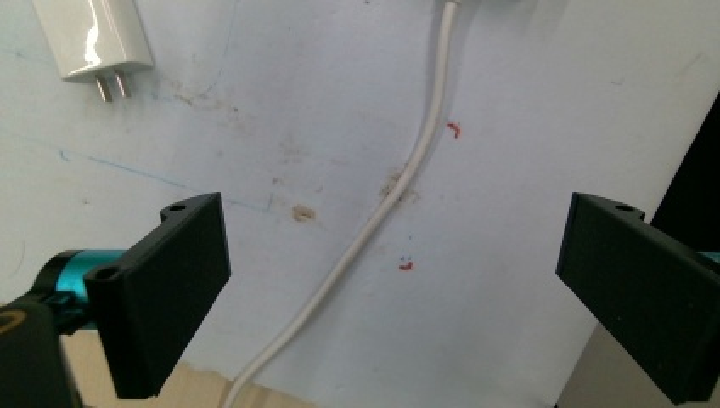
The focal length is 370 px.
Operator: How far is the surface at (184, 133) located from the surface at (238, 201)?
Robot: 2.2in
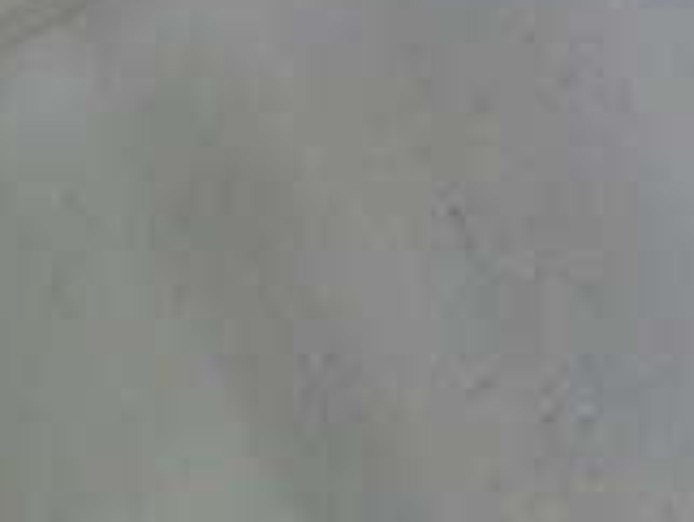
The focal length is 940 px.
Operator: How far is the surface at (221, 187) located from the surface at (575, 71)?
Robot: 3.6in
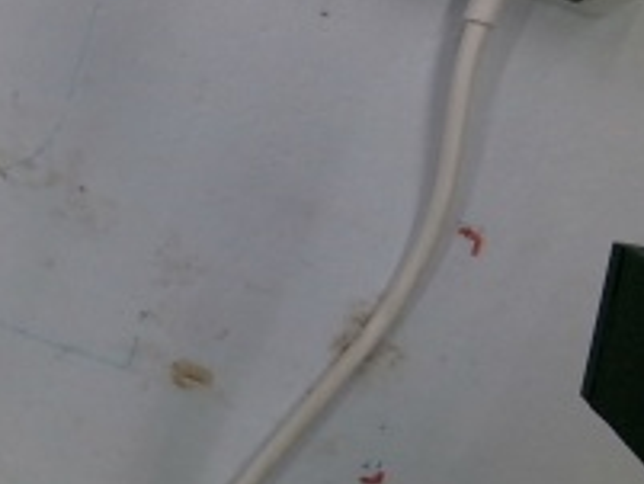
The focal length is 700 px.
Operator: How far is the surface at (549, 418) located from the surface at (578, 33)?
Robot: 5.3in
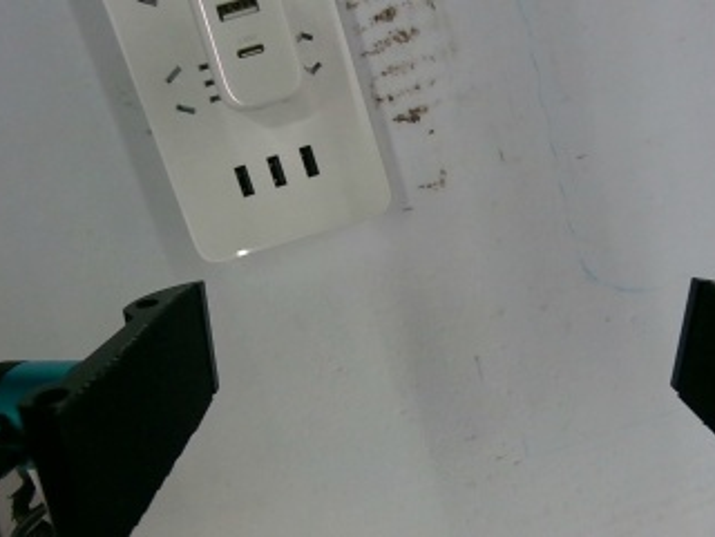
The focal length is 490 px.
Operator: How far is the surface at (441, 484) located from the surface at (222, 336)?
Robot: 5.5in
